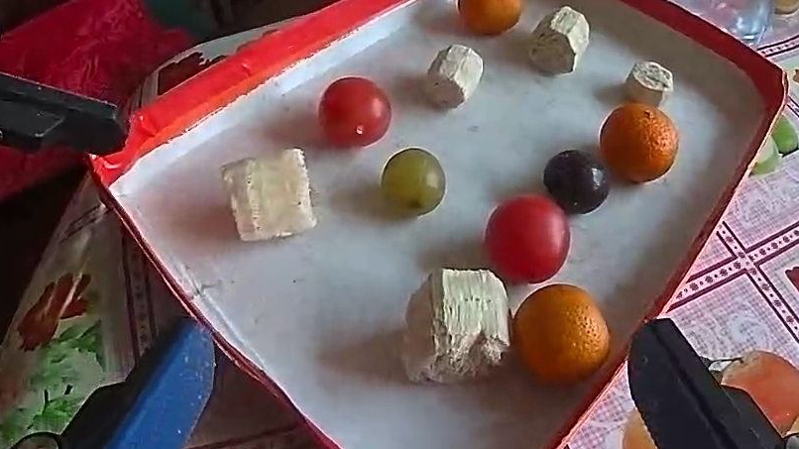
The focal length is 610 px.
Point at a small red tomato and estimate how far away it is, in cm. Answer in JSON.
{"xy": [525, 235], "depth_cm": 21.6}
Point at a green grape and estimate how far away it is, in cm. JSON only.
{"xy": [414, 180], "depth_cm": 23.7}
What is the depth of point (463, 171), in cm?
26.9
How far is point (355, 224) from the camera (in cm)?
24.5
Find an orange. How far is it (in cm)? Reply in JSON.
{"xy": [635, 136], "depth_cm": 25.6}
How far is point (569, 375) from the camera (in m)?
0.18
